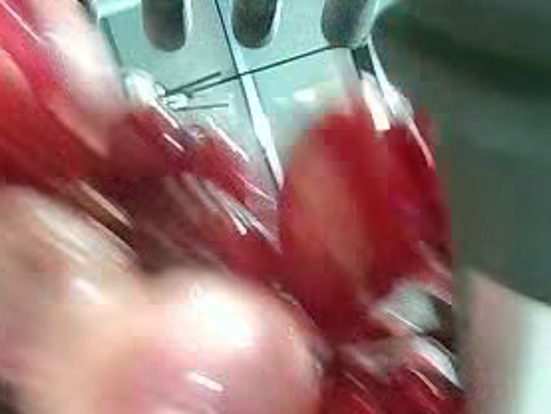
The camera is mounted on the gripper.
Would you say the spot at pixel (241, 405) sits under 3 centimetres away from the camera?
No.

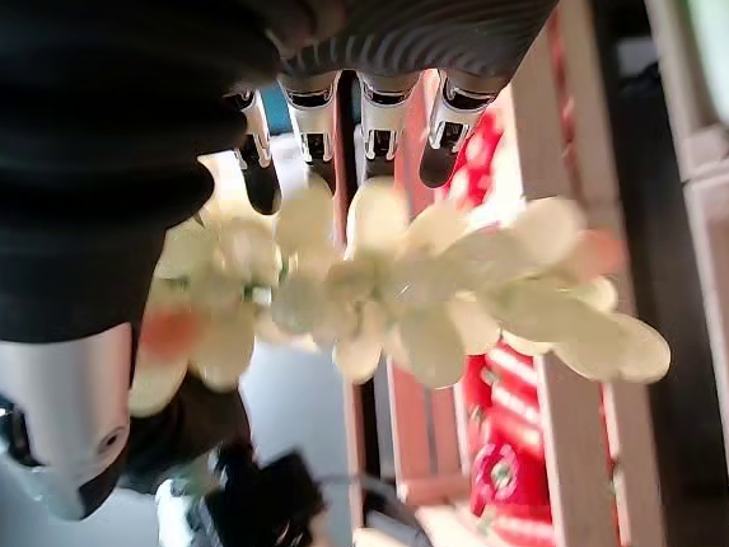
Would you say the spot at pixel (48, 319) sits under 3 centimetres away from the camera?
No.

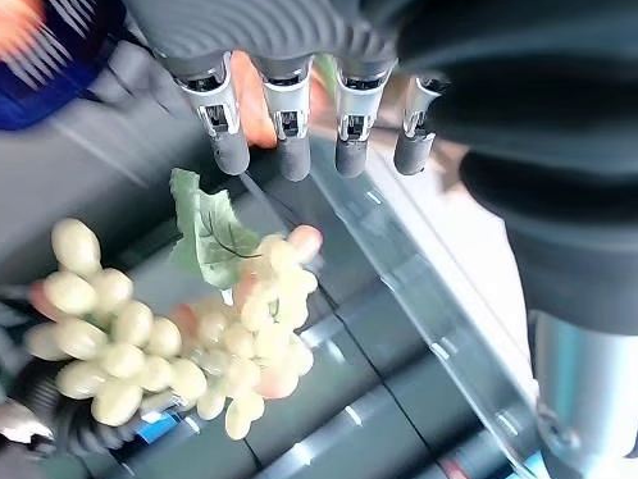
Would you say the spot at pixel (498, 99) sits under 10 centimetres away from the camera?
Yes.

